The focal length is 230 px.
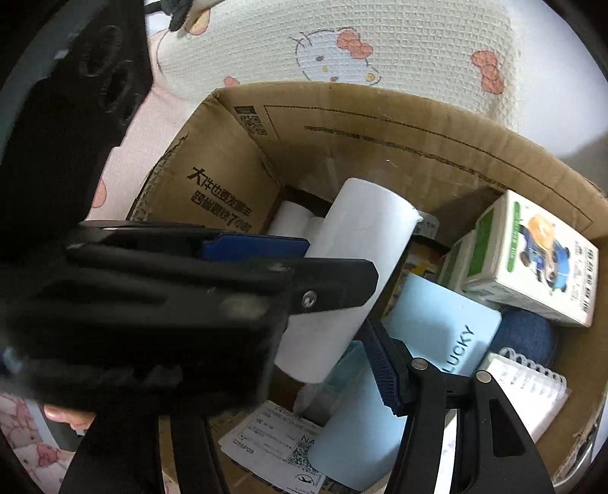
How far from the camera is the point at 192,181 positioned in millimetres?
153

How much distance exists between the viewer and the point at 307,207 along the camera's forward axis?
0.254m

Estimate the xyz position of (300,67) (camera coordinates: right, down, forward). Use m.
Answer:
(-0.008, -0.271, 0.252)

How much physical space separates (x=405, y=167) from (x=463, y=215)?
2.13 inches

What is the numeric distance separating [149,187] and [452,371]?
0.215 meters

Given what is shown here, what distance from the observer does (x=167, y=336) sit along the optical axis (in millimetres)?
41

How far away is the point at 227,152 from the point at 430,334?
18.9cm

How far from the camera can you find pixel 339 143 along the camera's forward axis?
13.9 cm

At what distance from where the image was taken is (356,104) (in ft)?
0.337

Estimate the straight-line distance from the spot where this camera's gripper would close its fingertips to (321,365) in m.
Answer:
0.030

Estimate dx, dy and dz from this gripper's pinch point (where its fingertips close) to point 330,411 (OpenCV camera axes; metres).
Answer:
(0.024, 0.121, 0.069)

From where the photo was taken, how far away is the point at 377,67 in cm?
18.0

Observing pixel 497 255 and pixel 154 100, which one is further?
pixel 154 100

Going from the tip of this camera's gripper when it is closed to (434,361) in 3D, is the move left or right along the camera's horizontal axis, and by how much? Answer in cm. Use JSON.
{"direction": "right", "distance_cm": 6.5}

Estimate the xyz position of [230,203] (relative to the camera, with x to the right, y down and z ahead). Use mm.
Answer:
(-66, -47, 193)

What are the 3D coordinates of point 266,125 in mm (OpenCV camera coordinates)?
(-30, -98, 153)

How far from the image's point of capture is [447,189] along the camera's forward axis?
122 millimetres

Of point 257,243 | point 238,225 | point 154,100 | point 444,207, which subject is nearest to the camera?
point 257,243

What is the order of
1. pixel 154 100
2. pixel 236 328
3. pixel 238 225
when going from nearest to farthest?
1. pixel 236 328
2. pixel 238 225
3. pixel 154 100

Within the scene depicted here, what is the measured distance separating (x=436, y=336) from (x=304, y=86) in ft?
0.497

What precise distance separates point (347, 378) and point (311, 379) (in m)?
0.109

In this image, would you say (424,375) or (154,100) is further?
(154,100)

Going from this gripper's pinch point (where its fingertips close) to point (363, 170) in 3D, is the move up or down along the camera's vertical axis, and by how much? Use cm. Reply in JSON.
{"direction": "up", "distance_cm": 9.7}

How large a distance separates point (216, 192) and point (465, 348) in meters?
0.202

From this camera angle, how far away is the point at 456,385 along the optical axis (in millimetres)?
67

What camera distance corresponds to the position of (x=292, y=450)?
140mm

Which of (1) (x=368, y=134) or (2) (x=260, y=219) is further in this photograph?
(2) (x=260, y=219)
